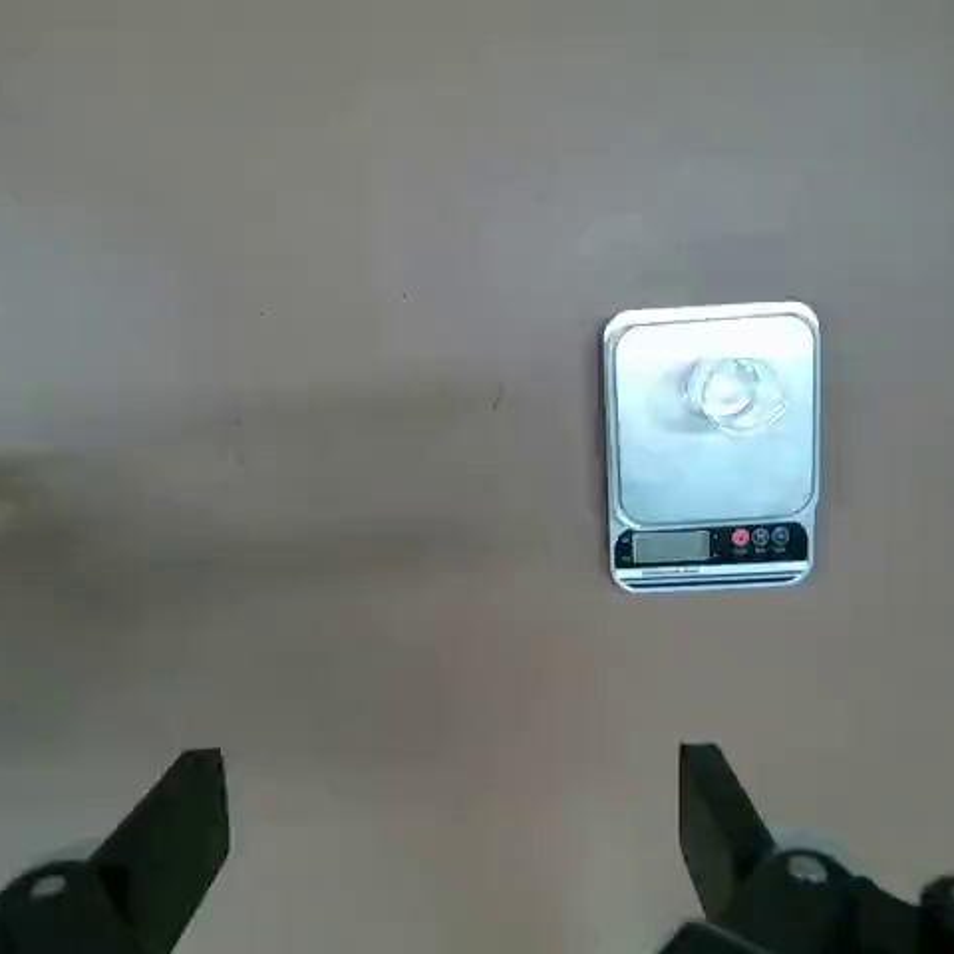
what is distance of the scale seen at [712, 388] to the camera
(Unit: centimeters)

51.6

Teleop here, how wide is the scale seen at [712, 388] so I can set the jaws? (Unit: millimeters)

145

